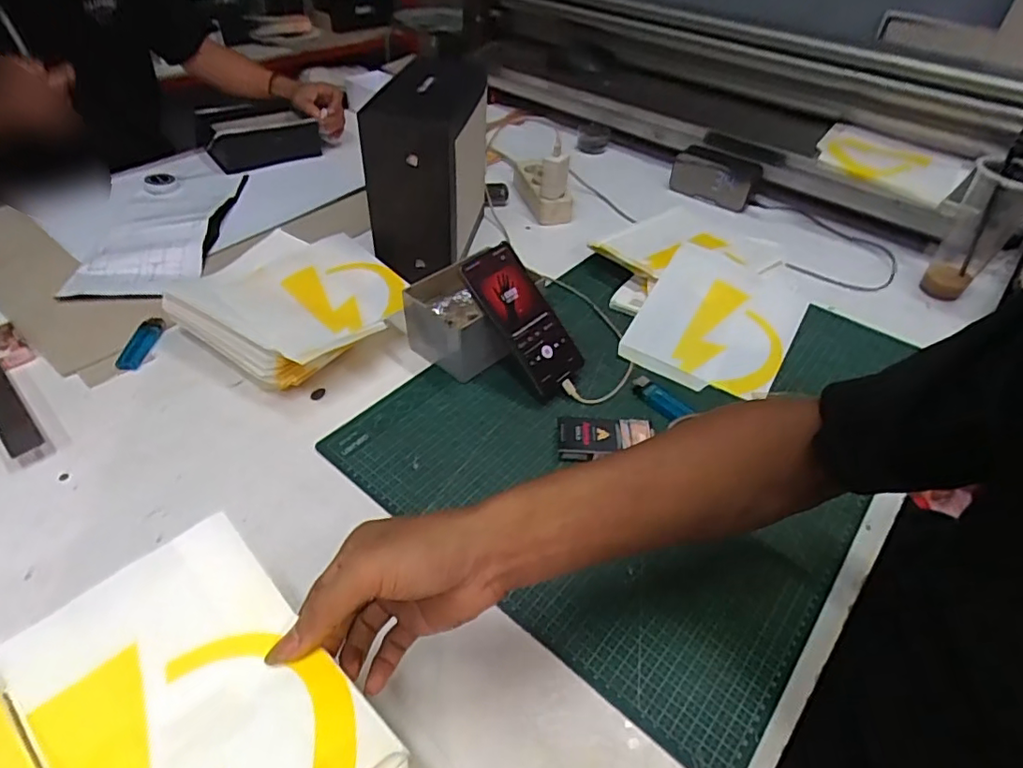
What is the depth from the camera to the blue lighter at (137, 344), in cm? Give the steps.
Edges: (158, 317), (123, 371)
Actual span across the line of sight ≈ 7.5 cm
Apparent span = √((158 − 123)² + (371 − 317)²) = 64 px
Focal length ≈ 560 px
Distance = focal length × actual span / apparent span = 560 × 7.5 / 64 = 65.6 cm
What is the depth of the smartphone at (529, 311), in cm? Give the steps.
Edges: (472, 255), (558, 392)
Actual span across the line of sight ≈ 17.6 cm
Apparent span = √((558 − 472)² + (392 − 255)²) = 162 px
Distance = focal length × actual span / apparent span = 560 × 17.6 / 162 = 60.8 cm
